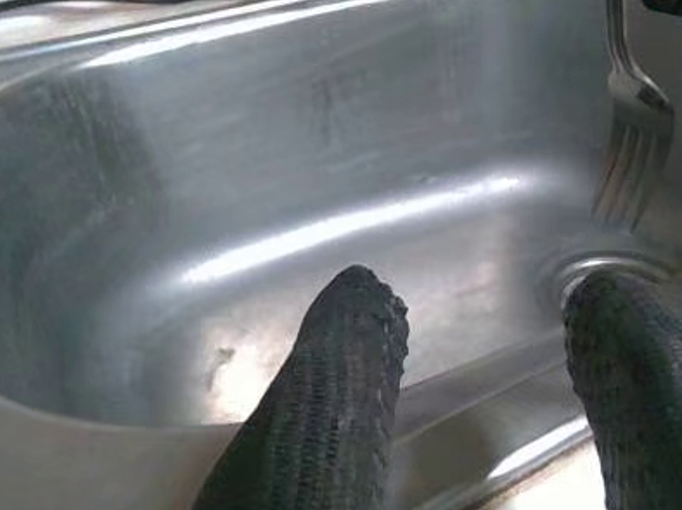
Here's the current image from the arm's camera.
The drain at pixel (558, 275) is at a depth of 0.49 meters.
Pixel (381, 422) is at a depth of 0.08 meters.
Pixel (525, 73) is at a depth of 0.53 meters.
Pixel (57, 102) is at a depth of 0.41 meters.
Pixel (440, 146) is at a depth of 0.55 meters.
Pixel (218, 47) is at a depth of 0.45 meters.
